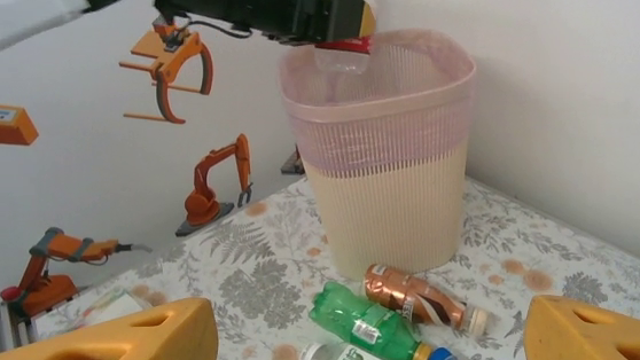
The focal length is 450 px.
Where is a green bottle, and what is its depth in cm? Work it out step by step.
Location: (363, 322)
Endpoints: (314, 297), (428, 357)
Span in pixels = √((428 - 314)² + (357 - 297)²) = 129 px
Real span ≈ 16.2 cm
Depth = focal length · real span / span in pixels = 450 · 16.2 / 129 = 56.5 cm
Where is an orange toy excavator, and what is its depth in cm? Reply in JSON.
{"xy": [202, 206], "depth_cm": 88.9}
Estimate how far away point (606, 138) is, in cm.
65.7
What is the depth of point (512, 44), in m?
0.72
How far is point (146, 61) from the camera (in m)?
0.73
